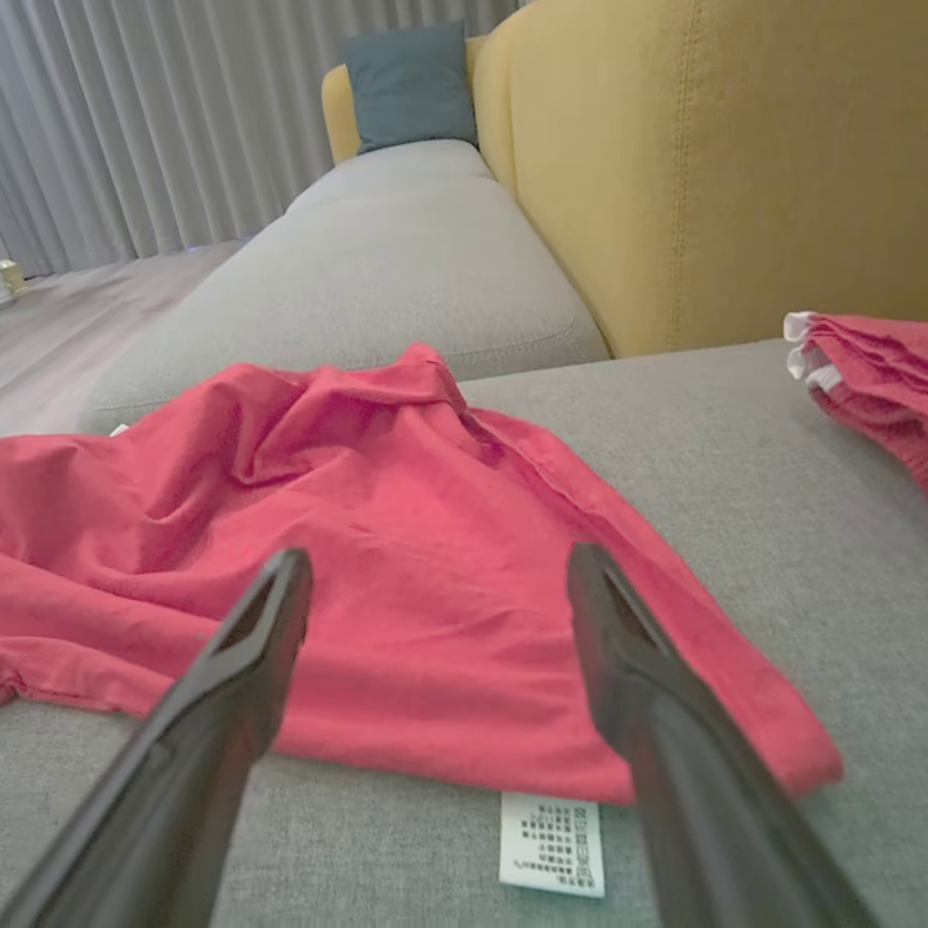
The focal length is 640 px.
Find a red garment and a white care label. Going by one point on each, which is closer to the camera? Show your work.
Red garment: pixel (59, 581), depth ≈ 24.7 cm
White care label: pixel (547, 826), depth ≈ 16.8 cm
Compare the depths: 16.8 < 24.7
Closer: white care label
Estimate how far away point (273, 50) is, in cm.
306.1
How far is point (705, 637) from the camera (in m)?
0.192
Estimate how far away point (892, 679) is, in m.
0.185
